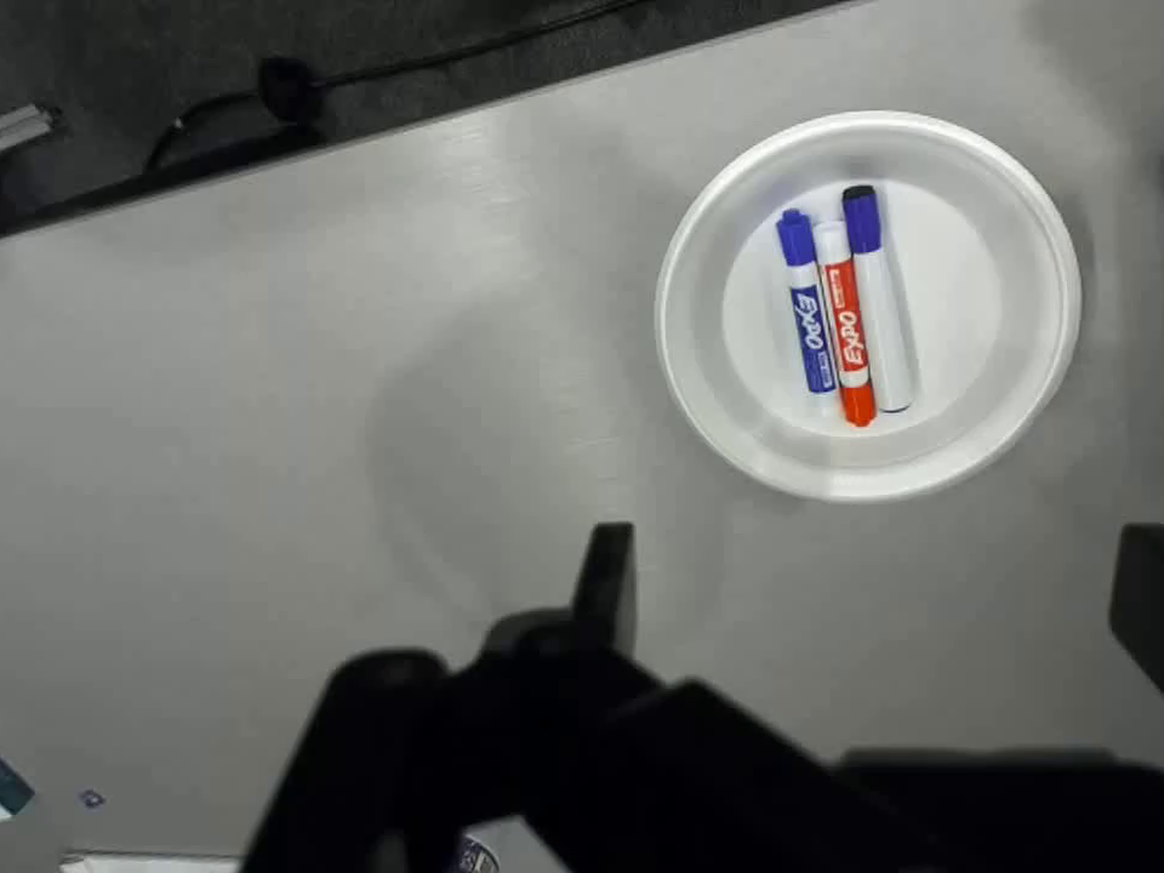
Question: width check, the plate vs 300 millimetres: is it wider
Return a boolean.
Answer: false

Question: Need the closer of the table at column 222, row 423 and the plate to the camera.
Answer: the plate

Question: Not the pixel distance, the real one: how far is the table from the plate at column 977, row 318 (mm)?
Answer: 471 millimetres

